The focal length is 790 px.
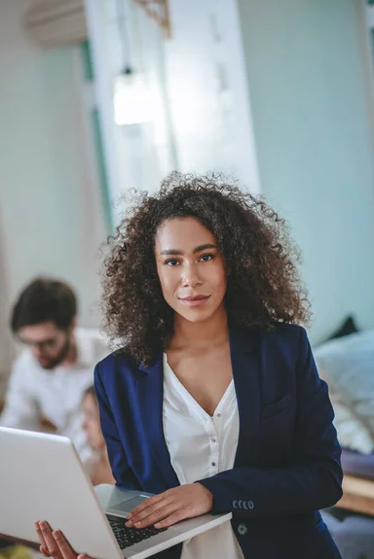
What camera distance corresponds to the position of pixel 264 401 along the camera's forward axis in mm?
1427

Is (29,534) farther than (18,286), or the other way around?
(18,286)

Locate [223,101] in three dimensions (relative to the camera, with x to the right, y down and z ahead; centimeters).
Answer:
(14, -67, 300)

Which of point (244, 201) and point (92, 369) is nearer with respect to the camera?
point (244, 201)

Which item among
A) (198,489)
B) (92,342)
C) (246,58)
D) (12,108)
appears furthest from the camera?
(12,108)

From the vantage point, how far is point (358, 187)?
344 centimetres

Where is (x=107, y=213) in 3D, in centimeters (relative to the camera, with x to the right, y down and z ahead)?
(-47, -39, 468)

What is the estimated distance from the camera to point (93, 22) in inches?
126

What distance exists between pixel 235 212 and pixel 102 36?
194cm

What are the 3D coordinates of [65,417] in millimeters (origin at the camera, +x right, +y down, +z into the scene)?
(-492, 561, 3209)

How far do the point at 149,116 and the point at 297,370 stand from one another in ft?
6.72

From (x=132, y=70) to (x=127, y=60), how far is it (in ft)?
0.26

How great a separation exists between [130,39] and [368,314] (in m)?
1.55

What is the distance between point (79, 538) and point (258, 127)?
189cm

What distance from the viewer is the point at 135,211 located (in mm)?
1590

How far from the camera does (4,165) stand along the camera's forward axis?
455cm

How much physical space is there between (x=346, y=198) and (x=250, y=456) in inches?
83.8

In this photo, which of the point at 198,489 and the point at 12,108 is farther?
the point at 12,108

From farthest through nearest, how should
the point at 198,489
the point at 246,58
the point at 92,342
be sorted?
the point at 92,342, the point at 246,58, the point at 198,489

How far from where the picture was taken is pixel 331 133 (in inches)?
129

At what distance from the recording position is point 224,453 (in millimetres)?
1445

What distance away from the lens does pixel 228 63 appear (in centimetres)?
291

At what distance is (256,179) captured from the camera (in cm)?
289
